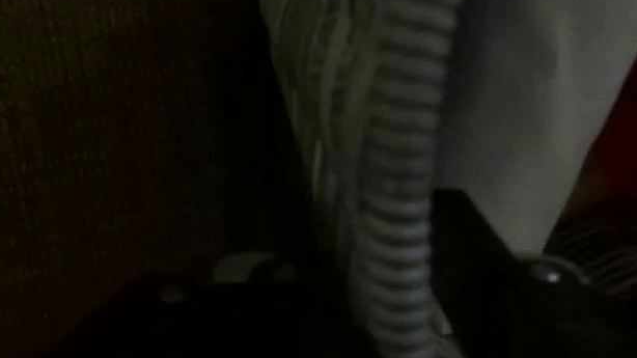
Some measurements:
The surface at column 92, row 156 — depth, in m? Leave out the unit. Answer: 0.309
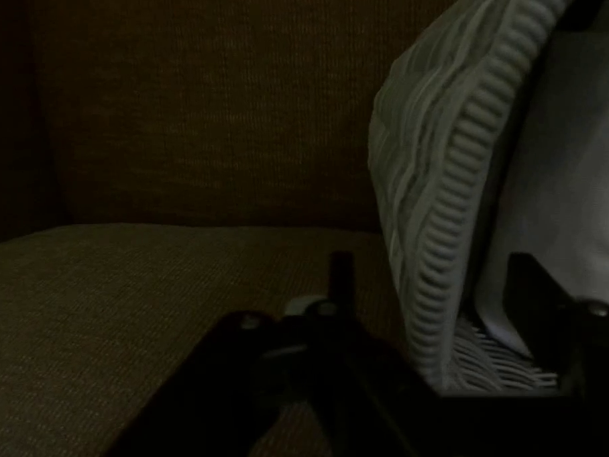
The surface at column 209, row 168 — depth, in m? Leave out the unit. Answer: 0.500
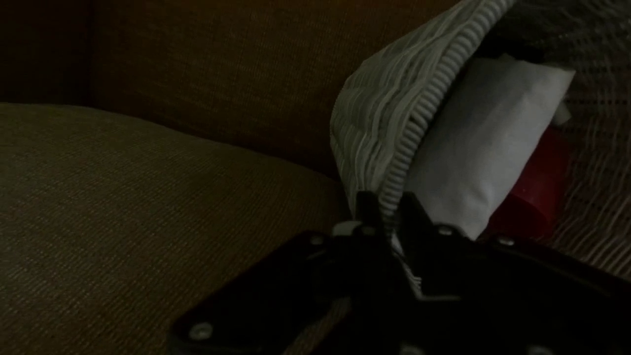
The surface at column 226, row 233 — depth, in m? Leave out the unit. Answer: 0.300
